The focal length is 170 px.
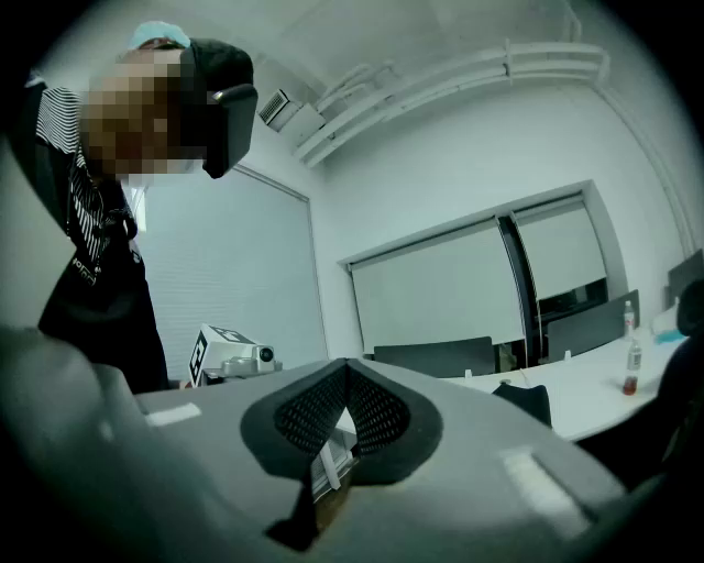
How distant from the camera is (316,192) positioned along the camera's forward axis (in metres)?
1.57

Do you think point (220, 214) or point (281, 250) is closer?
point (220, 214)

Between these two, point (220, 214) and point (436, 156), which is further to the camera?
point (436, 156)

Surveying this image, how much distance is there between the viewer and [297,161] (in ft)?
4.75

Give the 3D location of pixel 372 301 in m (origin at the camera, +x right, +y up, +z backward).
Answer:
(0.206, -0.206, -1.495)

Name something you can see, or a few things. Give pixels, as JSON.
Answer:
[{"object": "tall windows", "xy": [440, 304]}]

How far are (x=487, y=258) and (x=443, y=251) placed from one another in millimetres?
327

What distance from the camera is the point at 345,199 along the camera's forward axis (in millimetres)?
1583

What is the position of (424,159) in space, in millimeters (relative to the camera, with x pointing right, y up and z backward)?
(614, 989, -1130)

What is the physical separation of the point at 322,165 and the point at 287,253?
1383 millimetres

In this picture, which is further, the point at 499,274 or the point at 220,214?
the point at 499,274

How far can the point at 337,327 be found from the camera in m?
1.35

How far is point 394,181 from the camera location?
1282 millimetres

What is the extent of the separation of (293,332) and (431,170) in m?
1.59

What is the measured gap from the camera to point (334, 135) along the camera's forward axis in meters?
1.30

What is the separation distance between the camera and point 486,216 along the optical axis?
0.95 m

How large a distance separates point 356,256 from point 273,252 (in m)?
0.74

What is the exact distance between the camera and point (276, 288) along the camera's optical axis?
1026mm
